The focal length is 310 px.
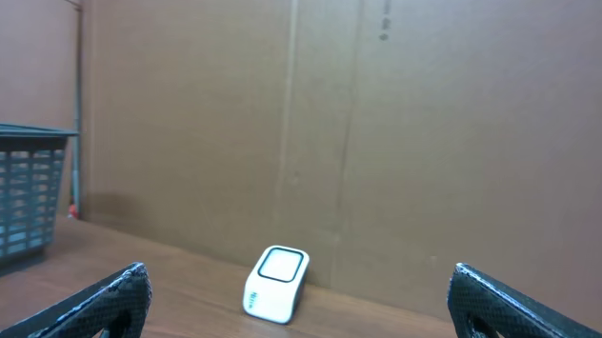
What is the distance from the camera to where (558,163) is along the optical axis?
1.640 ft

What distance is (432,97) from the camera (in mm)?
561

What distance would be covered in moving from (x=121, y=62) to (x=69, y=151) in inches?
14.79

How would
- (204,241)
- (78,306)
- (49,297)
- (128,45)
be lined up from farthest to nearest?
(128,45) → (204,241) → (49,297) → (78,306)

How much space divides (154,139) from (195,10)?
35.0 cm

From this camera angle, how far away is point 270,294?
526mm

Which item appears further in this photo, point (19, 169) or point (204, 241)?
point (204, 241)

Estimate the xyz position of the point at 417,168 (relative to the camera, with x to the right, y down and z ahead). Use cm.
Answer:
(21.9, -0.2, 58.0)

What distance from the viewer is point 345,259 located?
0.647 meters

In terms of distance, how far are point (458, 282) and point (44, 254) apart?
2.816 ft

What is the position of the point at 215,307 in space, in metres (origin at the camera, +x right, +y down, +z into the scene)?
(-0.153, 0.249, 0.554)

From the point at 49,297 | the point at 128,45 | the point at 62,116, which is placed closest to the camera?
the point at 49,297

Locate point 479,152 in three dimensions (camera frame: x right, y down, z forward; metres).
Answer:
(0.313, -0.028, 0.541)

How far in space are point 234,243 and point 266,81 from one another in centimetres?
39.0

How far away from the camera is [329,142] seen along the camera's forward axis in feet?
2.097

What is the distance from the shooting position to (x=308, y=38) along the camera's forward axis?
637 millimetres

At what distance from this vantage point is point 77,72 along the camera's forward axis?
980mm

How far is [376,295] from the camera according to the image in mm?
628

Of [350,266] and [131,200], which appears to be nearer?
[350,266]

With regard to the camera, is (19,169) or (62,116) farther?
(62,116)

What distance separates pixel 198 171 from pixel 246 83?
0.838 ft

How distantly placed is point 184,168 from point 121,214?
0.300 m

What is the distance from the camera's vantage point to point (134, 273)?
8.7 centimetres
